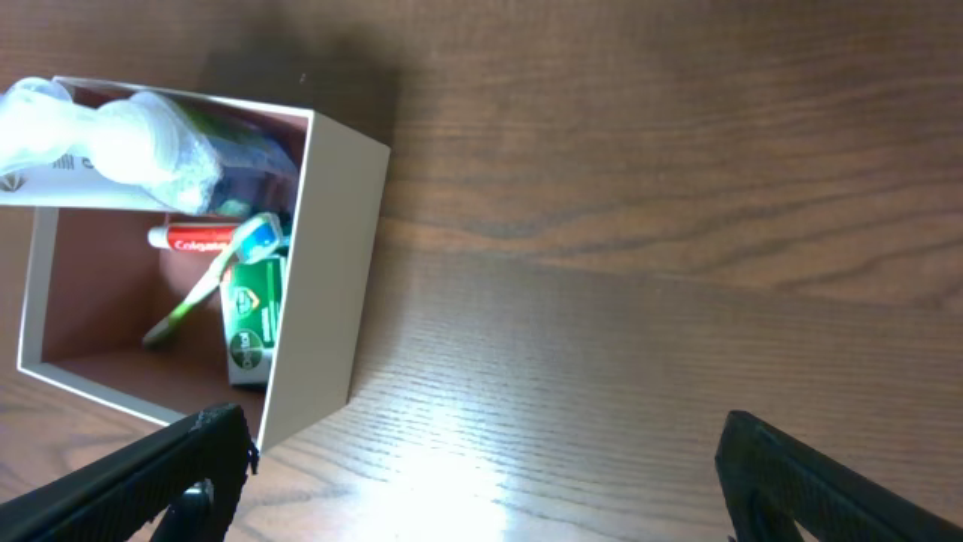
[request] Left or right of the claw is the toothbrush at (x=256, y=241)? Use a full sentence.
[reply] Relative to my fingers, the toothbrush at (x=256, y=241) is on my left.
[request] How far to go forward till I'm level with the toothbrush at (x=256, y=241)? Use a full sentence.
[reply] Counting only the direction the gripper points, the toothbrush at (x=256, y=241) is ahead of the jaw tips by 217 mm.
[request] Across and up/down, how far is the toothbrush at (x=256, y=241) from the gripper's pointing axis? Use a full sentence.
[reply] The in-plane displacement from the gripper axis to the toothbrush at (x=256, y=241) amounts to 142 mm left and 42 mm down.
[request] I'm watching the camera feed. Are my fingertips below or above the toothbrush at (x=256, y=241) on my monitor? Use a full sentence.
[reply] In the shot, the fingertips are below the toothbrush at (x=256, y=241).
